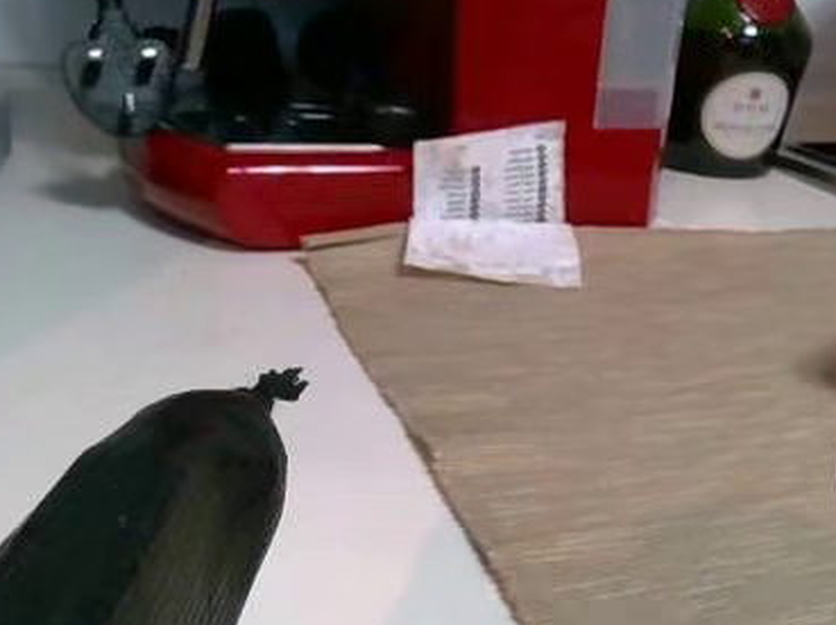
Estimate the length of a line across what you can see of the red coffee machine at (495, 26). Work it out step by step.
Physical span: about 21.7 cm
Edge pixels: (184, 26), (678, 26)
Span in pixels = 678 - 184 = 494 px
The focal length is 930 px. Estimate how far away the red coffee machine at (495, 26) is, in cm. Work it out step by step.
Depth = focal length * physical span / span in pixels = 930 * 21.7 / 494 = 40.9 cm
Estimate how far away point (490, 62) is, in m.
0.393
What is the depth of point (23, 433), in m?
0.242
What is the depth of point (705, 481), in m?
0.238
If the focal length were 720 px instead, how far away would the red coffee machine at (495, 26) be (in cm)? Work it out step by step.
Depth = focal length * physical span / span in pixels = 720 * 21.7 / 494 = 31.6 cm
